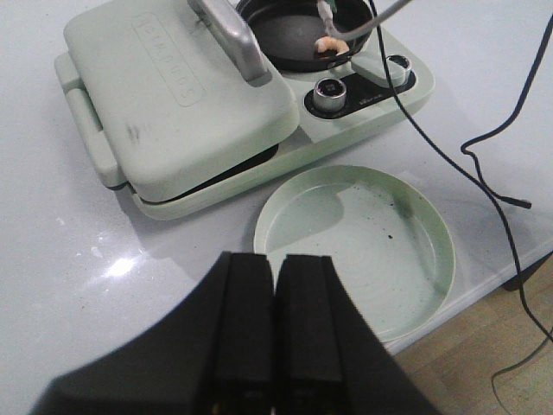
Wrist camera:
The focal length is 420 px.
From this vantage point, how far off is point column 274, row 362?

About 0.078 meters.

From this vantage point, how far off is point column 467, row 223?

About 0.434 meters.

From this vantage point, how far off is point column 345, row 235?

About 0.418 meters.

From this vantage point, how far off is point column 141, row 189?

About 0.355 meters.

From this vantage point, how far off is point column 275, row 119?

About 0.365 meters.

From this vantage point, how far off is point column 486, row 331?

About 1.126 meters.

